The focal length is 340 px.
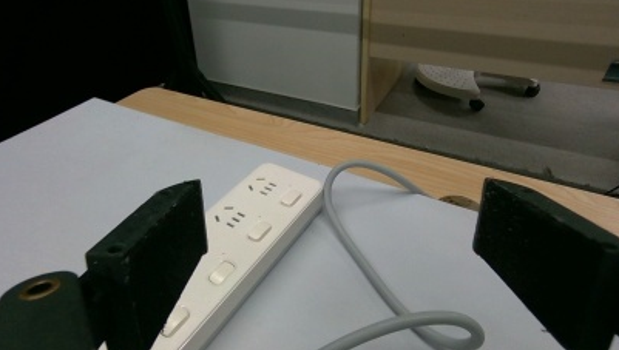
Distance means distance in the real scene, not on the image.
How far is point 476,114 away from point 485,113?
4.7 centimetres

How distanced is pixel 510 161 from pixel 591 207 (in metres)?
1.124

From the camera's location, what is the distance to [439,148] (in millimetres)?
1399

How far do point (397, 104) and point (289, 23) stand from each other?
67.3cm

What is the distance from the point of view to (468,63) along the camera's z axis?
122.4cm

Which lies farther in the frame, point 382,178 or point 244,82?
point 244,82

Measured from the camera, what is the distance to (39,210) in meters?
0.336

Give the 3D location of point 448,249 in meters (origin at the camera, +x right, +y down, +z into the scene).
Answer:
(0.112, 0.060, 0.269)

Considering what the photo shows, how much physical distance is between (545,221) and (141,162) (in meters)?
0.399

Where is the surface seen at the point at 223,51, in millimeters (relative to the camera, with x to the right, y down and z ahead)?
(-416, -596, 1613)

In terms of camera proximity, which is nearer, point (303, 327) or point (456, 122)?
point (303, 327)

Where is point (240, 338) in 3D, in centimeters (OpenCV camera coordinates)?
(-4.6, 11.0, 22.4)

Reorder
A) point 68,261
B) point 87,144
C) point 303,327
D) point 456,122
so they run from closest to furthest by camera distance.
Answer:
point 303,327 → point 68,261 → point 87,144 → point 456,122

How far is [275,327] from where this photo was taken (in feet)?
0.750

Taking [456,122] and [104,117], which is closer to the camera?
[104,117]

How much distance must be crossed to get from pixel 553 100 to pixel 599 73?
0.645 metres

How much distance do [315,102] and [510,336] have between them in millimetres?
1443

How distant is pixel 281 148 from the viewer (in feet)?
1.396

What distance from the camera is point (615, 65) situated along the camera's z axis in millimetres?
1024

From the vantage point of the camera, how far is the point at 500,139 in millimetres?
1422

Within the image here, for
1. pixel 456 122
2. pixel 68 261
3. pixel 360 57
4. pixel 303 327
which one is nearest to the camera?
pixel 303 327

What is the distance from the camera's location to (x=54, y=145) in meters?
0.430

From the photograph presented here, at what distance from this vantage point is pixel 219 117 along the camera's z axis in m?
0.495
